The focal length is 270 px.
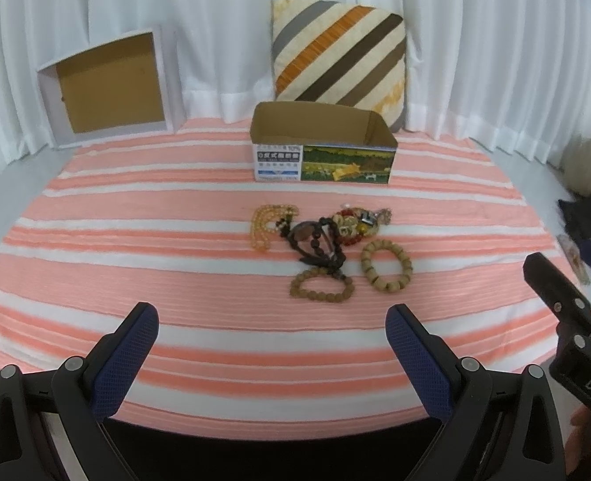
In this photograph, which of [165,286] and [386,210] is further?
[386,210]

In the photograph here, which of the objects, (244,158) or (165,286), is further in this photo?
(244,158)

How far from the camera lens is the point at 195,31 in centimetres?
53.6

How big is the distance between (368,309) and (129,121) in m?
0.84

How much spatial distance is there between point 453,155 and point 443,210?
0.33 m

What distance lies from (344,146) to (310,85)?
289mm

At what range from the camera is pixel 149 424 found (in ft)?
0.67

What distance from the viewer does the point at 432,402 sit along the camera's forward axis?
0.07 metres

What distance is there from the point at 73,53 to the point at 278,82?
0.61m

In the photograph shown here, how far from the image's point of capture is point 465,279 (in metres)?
0.37

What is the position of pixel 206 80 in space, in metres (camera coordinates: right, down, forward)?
(-0.245, -0.457, 0.653)

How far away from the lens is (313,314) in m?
0.32

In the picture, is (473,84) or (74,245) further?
(473,84)

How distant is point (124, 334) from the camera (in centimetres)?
7.6

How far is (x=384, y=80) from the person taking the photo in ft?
2.07

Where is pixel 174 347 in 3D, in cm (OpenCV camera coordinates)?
(-13.4, 12.4, 27.2)

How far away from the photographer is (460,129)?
2.489 feet
